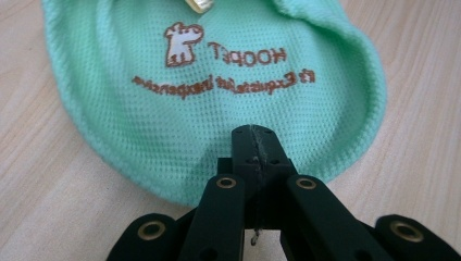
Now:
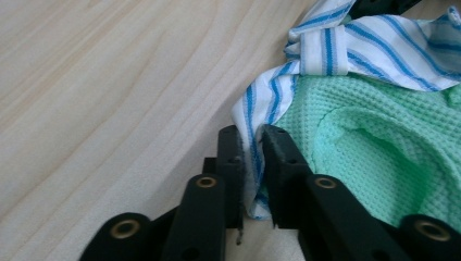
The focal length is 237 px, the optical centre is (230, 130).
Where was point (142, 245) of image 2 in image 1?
on the gripper
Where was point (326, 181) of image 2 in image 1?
on the gripper
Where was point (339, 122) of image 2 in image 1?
out of view
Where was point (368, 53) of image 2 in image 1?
out of view
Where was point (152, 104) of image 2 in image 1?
out of view
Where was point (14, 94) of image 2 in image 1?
out of view
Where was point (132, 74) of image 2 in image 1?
out of view
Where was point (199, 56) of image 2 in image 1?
out of view
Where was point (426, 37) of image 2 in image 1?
out of view
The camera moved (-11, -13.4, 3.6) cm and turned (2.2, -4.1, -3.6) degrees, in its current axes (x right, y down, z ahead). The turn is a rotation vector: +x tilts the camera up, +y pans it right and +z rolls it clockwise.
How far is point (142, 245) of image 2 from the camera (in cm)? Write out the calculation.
Same point in image 1: it moves with the camera, so can't triangulate
Depth ~ 5.3 cm
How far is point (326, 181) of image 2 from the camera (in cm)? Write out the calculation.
Same point in image 1: it moves with the camera, so can't triangulate
Depth ~ 6.9 cm
